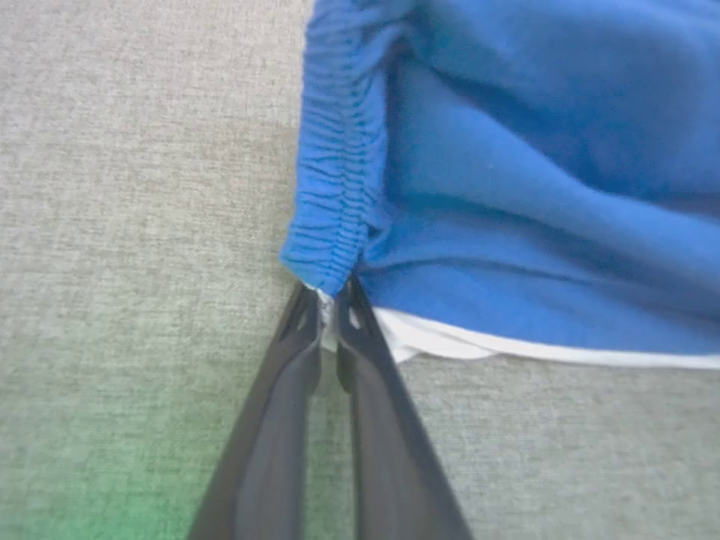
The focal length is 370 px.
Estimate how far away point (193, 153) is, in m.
0.11
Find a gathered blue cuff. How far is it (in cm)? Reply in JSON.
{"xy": [354, 31], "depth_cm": 7.6}
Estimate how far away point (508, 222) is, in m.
0.10
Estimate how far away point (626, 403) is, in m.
0.09
